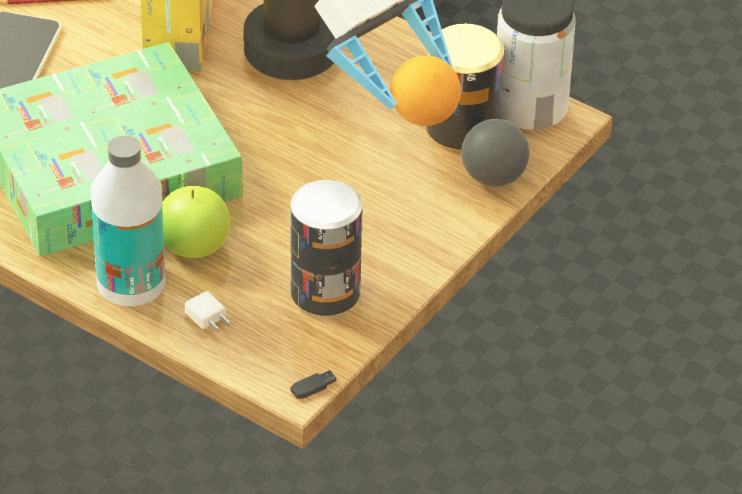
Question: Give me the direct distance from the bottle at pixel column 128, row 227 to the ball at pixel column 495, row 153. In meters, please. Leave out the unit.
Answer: 0.38

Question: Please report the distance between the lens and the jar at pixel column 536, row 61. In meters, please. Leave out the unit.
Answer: 2.99

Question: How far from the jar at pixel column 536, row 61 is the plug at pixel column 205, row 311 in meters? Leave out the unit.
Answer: 0.42

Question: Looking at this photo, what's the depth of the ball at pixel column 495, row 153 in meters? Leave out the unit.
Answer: 2.95

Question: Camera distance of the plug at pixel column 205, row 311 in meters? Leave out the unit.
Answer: 2.84

